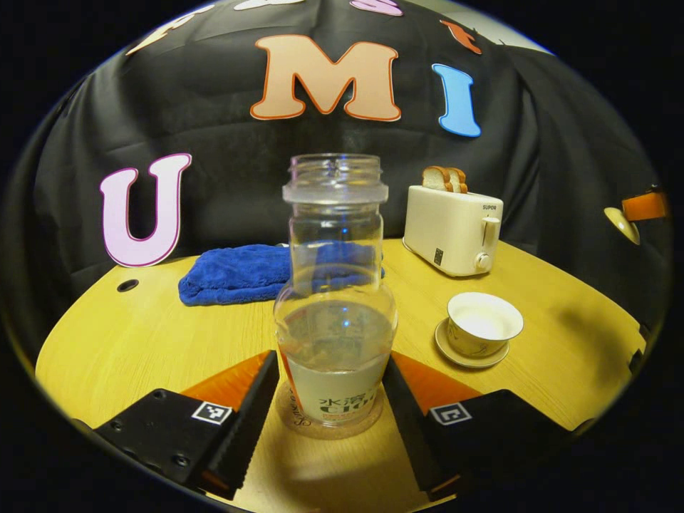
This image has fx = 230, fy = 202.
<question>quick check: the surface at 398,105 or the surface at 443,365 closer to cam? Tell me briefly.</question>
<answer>I'd say the surface at 443,365.</answer>
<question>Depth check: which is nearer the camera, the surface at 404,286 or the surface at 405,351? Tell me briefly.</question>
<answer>The nearer one is the surface at 405,351.</answer>
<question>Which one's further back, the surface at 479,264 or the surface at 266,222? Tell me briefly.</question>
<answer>Looks like the surface at 266,222.</answer>
